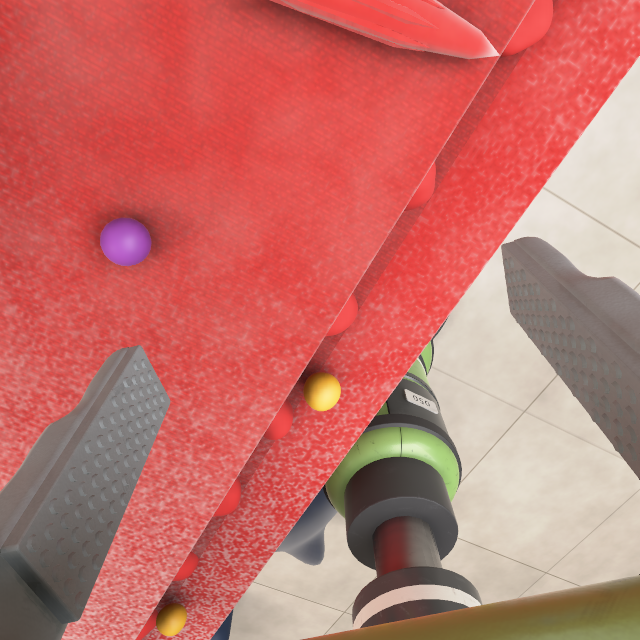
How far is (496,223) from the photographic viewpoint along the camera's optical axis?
0.343m

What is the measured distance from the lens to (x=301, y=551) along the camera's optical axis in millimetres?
1236

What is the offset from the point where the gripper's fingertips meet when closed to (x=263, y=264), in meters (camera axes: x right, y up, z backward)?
(-0.034, 0.035, -0.145)

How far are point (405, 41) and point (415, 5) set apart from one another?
1.4 centimetres

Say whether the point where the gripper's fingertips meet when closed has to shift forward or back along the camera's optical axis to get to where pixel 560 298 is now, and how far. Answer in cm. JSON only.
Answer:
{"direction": "back", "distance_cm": 4.3}

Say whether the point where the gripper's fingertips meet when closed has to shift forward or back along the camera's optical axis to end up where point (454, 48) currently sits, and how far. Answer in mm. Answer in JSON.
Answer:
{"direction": "forward", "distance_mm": 80}

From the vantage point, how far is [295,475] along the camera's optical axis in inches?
17.55

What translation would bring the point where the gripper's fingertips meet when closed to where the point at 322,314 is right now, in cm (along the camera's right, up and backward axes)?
(0.1, 0.6, -16.0)

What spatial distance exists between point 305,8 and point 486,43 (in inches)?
3.25

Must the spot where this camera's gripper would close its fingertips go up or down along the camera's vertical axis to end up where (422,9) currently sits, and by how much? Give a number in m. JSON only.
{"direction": "up", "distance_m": 0.135}

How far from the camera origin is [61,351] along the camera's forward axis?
1.036ft

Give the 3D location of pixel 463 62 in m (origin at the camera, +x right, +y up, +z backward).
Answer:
(0.070, 0.125, -0.245)

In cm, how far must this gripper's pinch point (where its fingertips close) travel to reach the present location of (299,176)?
14.6

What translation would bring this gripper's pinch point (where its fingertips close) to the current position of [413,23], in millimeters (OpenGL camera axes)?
(39, 130, -70)

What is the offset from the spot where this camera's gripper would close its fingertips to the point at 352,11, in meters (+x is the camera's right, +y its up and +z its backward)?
(0.013, 0.134, -0.069)

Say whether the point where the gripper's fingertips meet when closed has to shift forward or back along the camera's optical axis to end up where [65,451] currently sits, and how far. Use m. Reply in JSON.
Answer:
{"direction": "back", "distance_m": 0.038}

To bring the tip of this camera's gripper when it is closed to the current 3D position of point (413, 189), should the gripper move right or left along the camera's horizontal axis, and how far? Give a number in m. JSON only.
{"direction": "right", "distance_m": 0.050}

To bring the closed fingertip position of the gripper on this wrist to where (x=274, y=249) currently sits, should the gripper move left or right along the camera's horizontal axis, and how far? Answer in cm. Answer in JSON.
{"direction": "left", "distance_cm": 2.7}

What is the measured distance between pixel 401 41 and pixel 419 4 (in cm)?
1.5

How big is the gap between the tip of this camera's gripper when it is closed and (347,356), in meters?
0.246
